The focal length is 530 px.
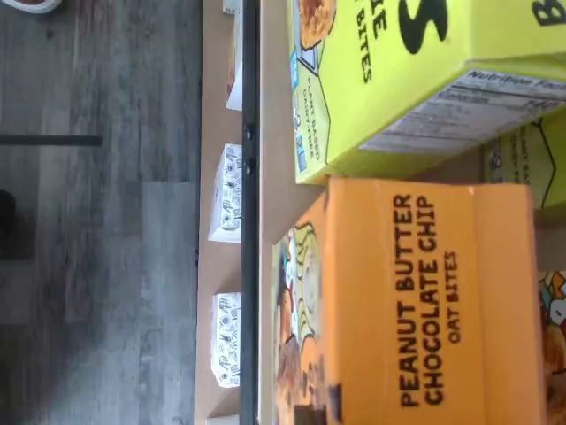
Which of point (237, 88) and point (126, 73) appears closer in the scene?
point (237, 88)

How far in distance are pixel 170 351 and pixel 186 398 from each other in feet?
0.284

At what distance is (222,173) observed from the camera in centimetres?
76.8

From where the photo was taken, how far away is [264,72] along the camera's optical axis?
28.2cm

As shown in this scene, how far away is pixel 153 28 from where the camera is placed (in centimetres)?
102.9

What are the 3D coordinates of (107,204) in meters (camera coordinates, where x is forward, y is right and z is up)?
(0.957, -0.327, 0.031)

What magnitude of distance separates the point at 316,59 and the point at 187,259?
78.0cm

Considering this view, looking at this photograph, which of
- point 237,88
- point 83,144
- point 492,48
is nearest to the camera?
point 492,48

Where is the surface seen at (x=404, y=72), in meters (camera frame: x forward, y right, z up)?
(0.162, 0.035, 0.045)

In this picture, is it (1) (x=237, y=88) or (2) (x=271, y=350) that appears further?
(1) (x=237, y=88)

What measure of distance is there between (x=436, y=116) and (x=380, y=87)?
0.85 inches

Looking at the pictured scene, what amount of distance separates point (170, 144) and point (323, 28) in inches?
32.08

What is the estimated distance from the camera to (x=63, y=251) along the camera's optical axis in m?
0.929

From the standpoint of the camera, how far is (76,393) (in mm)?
899

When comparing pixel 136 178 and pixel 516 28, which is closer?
pixel 516 28

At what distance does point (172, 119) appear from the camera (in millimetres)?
1009

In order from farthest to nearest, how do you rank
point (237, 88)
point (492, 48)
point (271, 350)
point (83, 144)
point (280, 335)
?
point (83, 144), point (237, 88), point (271, 350), point (280, 335), point (492, 48)

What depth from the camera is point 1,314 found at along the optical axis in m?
0.894

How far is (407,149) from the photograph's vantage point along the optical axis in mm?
205

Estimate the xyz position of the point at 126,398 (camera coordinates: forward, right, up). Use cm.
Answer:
(91.3, -28.0, -30.0)

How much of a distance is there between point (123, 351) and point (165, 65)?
0.533 meters

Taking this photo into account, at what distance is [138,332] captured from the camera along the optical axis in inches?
36.77

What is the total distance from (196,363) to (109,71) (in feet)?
1.824
